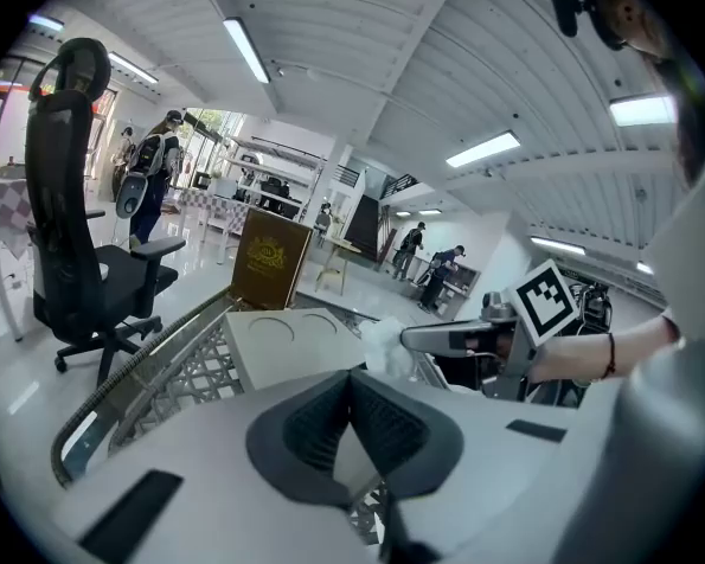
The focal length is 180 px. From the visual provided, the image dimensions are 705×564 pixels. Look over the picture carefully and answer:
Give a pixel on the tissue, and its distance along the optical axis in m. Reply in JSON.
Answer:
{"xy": [384, 343], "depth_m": 0.201}

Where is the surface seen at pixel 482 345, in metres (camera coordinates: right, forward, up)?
(0.133, 0.154, -0.064)

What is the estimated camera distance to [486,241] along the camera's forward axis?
3.335 metres

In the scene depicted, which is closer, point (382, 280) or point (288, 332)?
point (288, 332)

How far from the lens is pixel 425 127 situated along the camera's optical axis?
6.834 ft

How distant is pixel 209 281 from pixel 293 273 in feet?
5.475

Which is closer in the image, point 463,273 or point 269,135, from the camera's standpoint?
point 463,273

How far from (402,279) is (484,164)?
2.900 meters

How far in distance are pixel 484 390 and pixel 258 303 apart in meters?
0.461

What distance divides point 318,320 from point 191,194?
238.6cm

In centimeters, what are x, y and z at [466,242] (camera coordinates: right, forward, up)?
(270.4, 381.0, 94.6)

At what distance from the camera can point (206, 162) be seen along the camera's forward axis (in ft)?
14.265

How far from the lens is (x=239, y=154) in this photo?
273.7 centimetres

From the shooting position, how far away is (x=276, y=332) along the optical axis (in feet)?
0.953

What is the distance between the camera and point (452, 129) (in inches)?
72.98

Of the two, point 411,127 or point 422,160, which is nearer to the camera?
point 411,127

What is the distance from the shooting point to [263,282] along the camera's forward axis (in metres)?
0.399

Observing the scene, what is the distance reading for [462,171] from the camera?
2749 mm
